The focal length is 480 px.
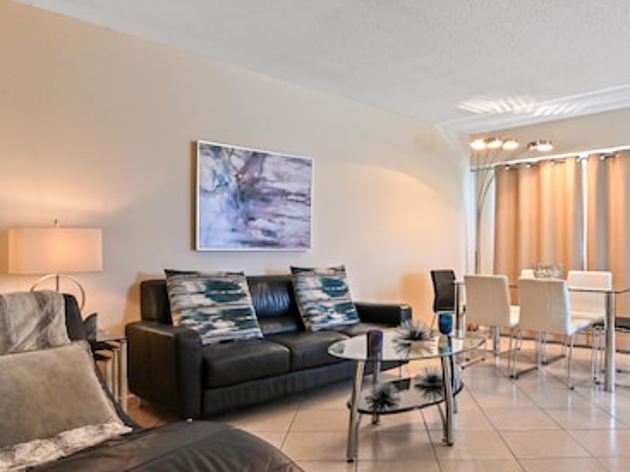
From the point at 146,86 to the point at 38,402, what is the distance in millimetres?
2489

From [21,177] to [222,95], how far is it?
1545mm

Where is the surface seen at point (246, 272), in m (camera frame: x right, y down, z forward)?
(-0.55, 0.31, 4.15)

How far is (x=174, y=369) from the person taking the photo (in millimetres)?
2919

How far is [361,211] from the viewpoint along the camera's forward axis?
493cm

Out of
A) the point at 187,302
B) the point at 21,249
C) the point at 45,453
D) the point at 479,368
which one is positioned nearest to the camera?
the point at 45,453

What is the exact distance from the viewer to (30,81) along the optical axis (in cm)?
324

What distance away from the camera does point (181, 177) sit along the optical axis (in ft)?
12.6

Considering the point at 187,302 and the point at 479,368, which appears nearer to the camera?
the point at 187,302

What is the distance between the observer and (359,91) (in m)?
4.57

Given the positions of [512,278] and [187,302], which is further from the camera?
[512,278]

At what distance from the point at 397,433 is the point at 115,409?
5.18 feet

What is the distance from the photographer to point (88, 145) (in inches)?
135

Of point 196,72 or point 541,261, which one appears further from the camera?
point 541,261

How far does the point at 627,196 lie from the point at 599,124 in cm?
87

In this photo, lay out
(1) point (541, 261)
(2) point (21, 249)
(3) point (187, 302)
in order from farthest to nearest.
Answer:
(1) point (541, 261) > (3) point (187, 302) > (2) point (21, 249)

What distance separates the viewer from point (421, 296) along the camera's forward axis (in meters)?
5.46

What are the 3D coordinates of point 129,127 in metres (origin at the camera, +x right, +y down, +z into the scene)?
(-1.26, -0.75, 3.61)

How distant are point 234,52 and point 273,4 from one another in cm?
86

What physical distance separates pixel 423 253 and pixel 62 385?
13.9 ft

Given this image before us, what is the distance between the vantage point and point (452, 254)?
229 inches

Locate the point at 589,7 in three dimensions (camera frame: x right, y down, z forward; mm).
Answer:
(1668, -1383, 2720)

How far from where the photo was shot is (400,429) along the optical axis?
9.37 ft
